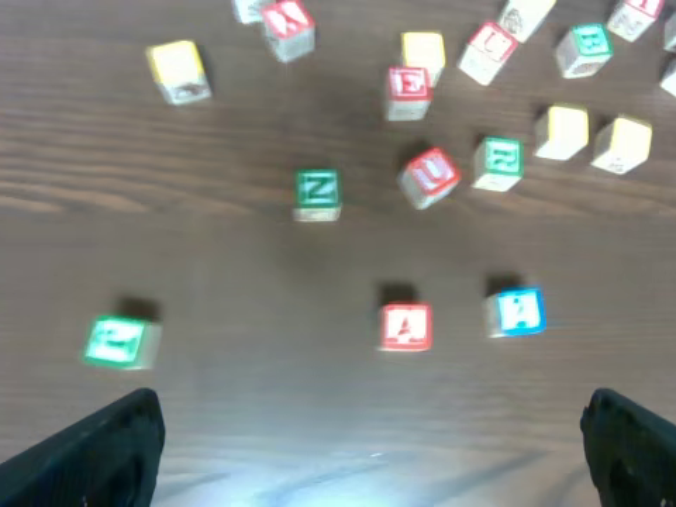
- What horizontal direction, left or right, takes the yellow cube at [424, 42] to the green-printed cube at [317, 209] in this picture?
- Left.
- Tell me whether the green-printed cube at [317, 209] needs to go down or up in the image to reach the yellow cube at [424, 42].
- Up.
